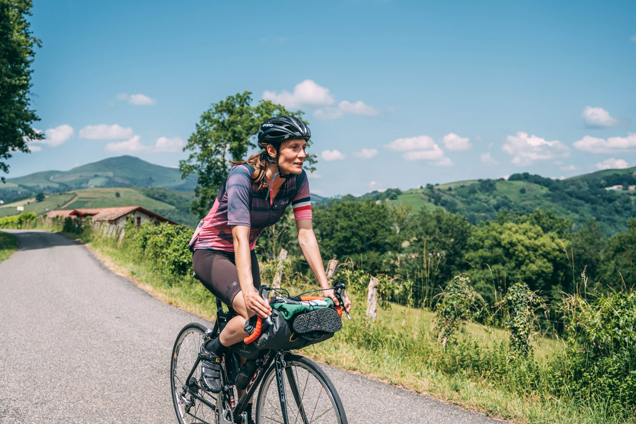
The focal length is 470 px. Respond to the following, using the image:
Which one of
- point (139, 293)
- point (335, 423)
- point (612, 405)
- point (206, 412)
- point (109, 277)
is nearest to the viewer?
point (335, 423)

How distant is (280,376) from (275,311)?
51cm

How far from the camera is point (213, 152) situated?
43487 mm

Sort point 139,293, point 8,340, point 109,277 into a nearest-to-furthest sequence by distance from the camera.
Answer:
1. point 8,340
2. point 139,293
3. point 109,277

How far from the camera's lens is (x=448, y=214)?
76046mm

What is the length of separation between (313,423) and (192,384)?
4.21 ft

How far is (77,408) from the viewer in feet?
13.4

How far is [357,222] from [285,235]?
97.6ft

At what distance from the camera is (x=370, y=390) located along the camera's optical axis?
498 centimetres

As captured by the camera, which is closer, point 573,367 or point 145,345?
point 573,367

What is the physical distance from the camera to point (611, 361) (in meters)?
4.77

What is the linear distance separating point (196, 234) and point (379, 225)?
6309 centimetres

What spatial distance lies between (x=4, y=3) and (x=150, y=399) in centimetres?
2465

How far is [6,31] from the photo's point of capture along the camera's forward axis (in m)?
22.3

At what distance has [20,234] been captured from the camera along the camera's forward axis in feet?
119

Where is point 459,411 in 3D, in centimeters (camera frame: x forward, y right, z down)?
(455, 133, 191)

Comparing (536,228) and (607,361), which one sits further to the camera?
(536,228)

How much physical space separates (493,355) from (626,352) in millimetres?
1357

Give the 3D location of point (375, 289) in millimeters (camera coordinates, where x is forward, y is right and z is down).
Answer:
(7837, 918, 1280)

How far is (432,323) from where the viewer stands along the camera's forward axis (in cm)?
651

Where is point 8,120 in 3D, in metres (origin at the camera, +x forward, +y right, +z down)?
(22.80, -15.63, -4.59)

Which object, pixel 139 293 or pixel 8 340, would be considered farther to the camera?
pixel 139 293

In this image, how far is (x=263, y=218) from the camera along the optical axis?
10.4ft
